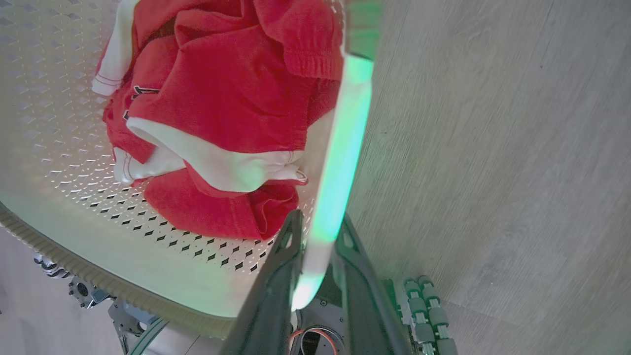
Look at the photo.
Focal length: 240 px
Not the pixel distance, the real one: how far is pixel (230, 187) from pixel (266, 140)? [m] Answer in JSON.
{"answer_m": 0.040}
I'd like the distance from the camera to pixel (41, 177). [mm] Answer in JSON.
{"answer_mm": 194}
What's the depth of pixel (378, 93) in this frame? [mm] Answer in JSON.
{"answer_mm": 388}
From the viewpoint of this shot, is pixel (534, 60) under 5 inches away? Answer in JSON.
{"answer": false}
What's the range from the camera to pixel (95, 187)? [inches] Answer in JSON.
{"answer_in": 8.2}
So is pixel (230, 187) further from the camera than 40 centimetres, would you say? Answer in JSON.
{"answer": false}
